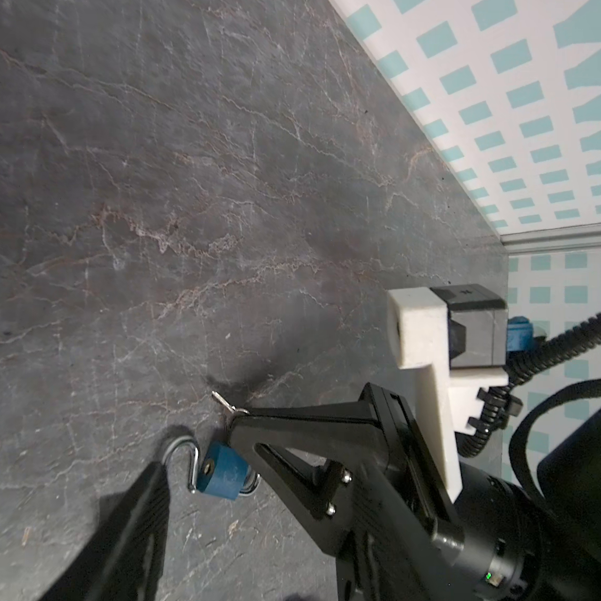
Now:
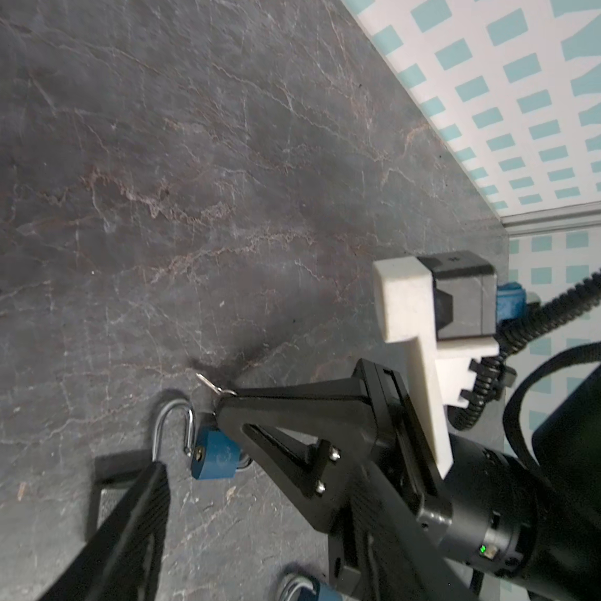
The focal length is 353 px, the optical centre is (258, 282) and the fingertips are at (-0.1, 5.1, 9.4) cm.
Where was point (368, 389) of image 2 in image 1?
[377, 413]
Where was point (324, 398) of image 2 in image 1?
[336, 420]
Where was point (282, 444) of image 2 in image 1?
[292, 465]
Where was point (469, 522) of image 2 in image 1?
[476, 549]
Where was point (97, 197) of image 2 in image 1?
[107, 234]
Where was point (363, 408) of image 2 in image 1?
[374, 432]
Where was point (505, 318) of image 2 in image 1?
[513, 349]
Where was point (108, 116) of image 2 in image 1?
[119, 152]
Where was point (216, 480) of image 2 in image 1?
[220, 501]
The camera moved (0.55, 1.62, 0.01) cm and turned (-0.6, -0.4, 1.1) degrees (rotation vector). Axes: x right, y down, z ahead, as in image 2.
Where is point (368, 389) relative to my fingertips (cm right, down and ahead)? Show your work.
Match in image 1: (377, 413)
Lens distortion: small, but non-square pixels can throw off triangulation
Estimated depth ≈ 19.4 cm
Right of the camera ≈ 6.0 cm
Down from the camera ≈ 5.5 cm
From the fingertips = (right, down, depth) - fingertips = (6.0, 5.5, 19.4) - (-0.1, 5.1, 9.4) = (6.1, 0.4, 10.0) cm
Between the fingers? no
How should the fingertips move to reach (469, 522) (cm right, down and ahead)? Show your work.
Match in image 1: (476, 549)
Lens distortion: small, but non-square pixels can throw off triangulation
Estimated depth ≈ 16.4 cm
Right of the camera ≈ 9.8 cm
Down from the camera ≈ 10.5 cm
From the fingertips = (right, down, depth) - fingertips = (9.8, 10.5, 16.4) - (-0.1, 5.1, 9.4) = (9.9, 5.4, 7.0) cm
Between the fingers? no
